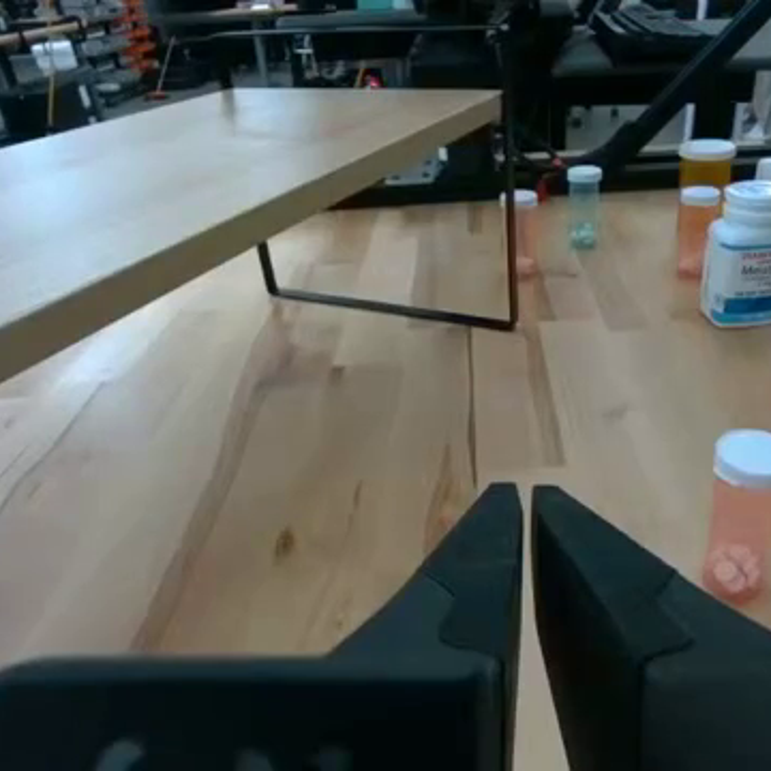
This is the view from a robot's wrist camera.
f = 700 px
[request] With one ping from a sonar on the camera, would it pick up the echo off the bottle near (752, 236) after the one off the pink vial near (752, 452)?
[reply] yes
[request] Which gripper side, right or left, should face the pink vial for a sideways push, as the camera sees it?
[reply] right
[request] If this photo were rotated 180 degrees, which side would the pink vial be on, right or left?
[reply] left
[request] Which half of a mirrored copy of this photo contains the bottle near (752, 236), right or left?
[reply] left
